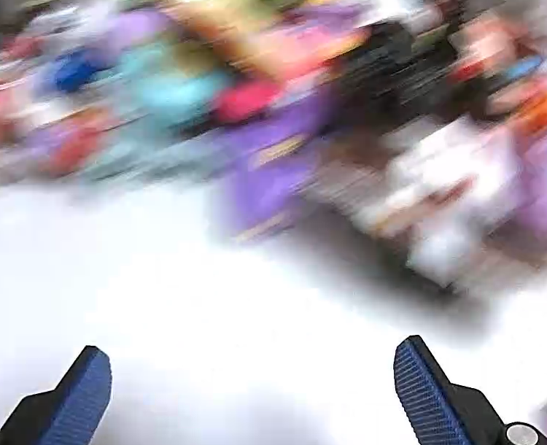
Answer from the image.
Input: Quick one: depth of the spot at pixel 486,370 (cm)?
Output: Around 20.6 cm.
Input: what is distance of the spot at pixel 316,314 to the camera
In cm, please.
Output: Around 23.4 cm.
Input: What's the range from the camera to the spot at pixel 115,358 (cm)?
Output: Around 21.1 cm.
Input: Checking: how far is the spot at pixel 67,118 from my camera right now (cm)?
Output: Around 31.3 cm.
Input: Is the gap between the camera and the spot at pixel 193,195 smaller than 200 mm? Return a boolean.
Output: False
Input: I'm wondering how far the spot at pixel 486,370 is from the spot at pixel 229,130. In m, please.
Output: Around 0.228 m.
